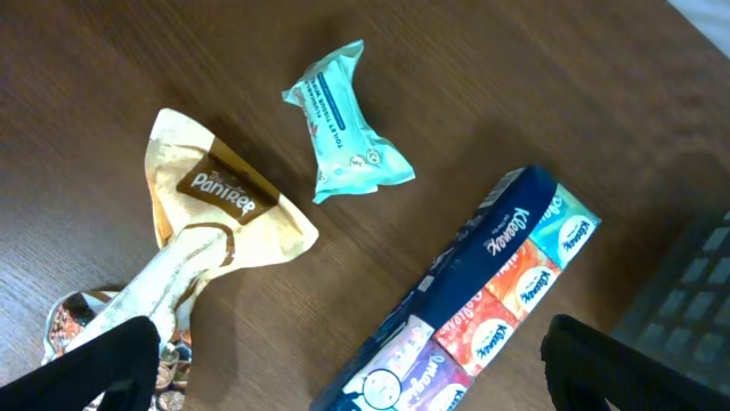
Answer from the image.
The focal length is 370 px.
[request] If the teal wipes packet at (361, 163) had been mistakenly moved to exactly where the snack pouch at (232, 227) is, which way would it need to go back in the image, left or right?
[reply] Right.
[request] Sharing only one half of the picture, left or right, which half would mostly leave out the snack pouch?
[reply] Right.
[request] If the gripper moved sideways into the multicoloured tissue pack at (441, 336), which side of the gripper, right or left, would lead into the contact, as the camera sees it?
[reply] Right.
